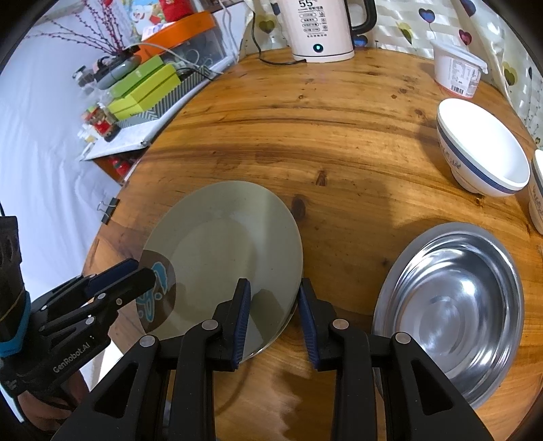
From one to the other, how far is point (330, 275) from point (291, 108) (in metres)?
0.23

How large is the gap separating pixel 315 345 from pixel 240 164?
8.11 inches

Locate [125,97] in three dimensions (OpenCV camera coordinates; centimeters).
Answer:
(-38.0, -34.5, 36.0)

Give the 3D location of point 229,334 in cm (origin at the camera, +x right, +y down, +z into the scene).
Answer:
(-1.6, 4.1, 7.4)

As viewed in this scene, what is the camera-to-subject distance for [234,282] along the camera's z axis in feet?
0.46

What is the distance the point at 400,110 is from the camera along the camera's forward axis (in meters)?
0.20

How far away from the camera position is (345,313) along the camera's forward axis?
0.436 ft

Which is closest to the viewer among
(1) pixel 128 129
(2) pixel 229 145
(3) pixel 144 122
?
(2) pixel 229 145

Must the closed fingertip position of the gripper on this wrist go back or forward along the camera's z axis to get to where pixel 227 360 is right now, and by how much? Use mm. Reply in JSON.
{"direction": "back", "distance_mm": 67}

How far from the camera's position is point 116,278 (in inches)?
5.76

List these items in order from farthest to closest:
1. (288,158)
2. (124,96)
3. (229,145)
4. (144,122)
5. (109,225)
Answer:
(144,122) → (124,96) → (109,225) → (229,145) → (288,158)

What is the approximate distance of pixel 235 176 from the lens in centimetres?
22.2

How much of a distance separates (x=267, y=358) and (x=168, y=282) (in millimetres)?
100

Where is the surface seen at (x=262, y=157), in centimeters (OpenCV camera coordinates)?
(-0.9, -8.0, 22.2)

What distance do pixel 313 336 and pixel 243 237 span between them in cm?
9.2

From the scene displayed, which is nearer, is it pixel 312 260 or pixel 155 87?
pixel 312 260

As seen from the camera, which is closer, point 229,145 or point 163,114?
point 229,145

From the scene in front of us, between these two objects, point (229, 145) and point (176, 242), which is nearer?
point (176, 242)

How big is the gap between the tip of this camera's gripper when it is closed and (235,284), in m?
0.03

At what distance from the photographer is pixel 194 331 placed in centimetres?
7.1

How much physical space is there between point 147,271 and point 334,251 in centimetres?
14.7

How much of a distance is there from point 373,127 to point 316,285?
191 millimetres

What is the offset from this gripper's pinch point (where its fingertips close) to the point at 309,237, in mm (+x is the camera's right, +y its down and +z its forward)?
(30, -30, 37)

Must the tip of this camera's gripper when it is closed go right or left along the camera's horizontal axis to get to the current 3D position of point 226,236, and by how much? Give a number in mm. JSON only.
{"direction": "left", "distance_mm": 35}

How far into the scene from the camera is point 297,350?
0.13 m

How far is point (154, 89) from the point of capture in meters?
0.39

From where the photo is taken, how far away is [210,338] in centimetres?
6.9
